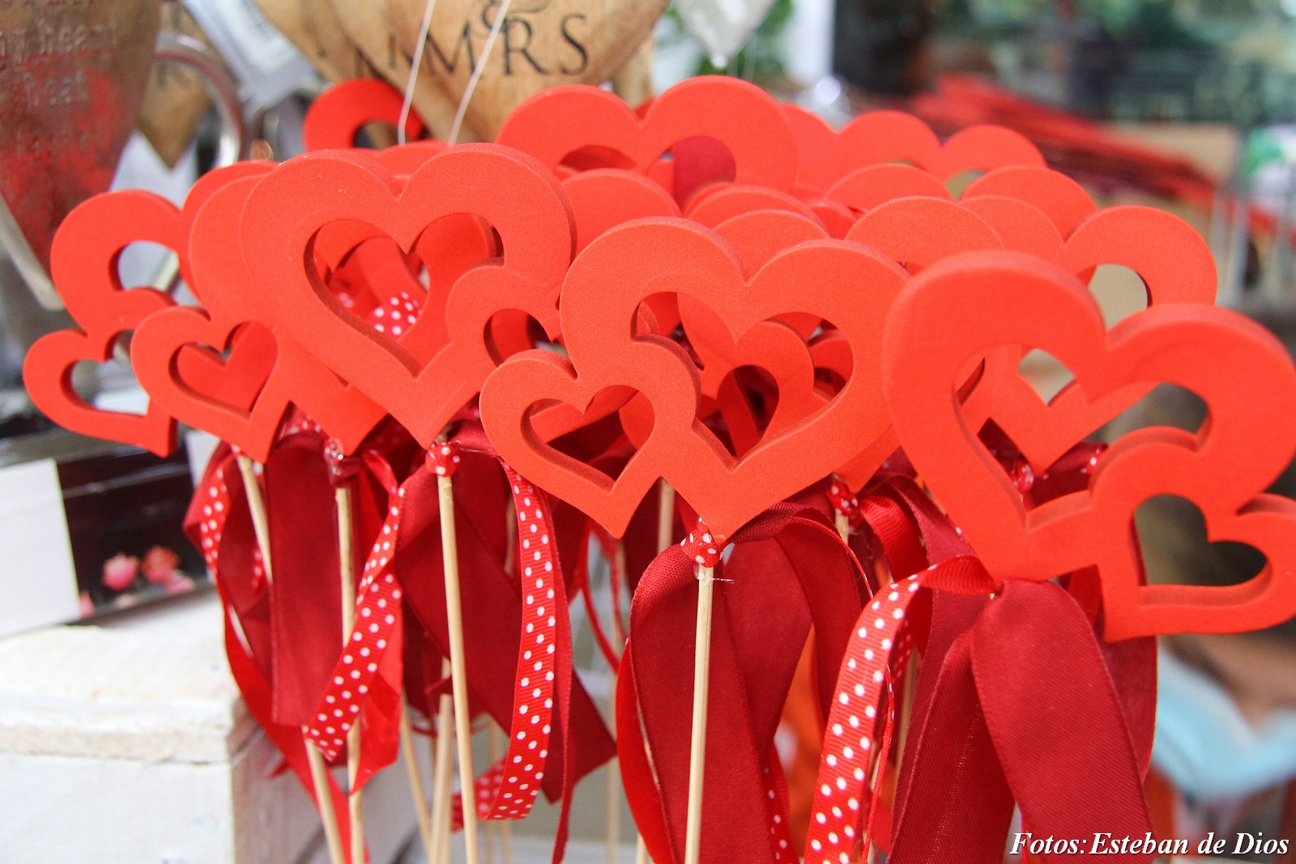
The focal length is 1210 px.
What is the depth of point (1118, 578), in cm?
26.2
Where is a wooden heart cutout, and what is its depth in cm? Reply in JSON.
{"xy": [675, 375], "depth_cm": 26.4}
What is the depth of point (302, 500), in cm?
34.8
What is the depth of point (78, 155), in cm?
38.2
